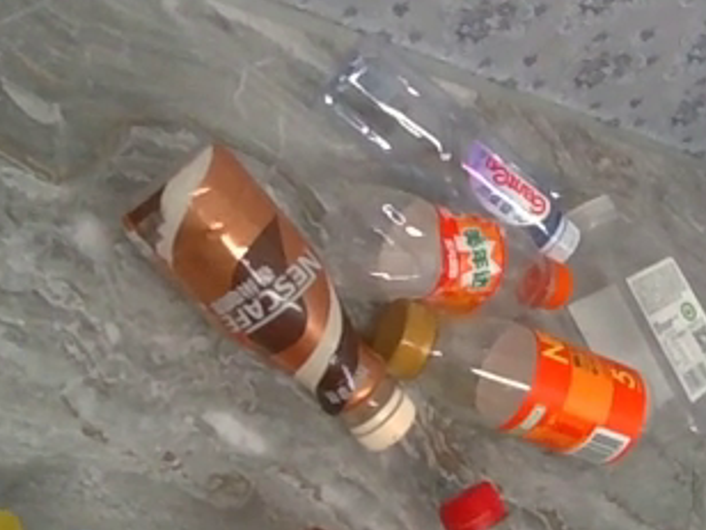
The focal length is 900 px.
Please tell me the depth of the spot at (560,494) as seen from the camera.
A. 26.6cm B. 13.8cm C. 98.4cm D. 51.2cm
D

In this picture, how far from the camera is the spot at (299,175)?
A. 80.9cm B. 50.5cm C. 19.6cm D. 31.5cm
B

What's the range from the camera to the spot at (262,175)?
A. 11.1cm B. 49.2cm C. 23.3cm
B

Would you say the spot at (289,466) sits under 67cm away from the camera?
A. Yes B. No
A

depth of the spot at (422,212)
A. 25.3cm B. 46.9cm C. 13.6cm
B

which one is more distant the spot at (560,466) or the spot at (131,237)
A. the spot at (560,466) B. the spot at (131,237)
A

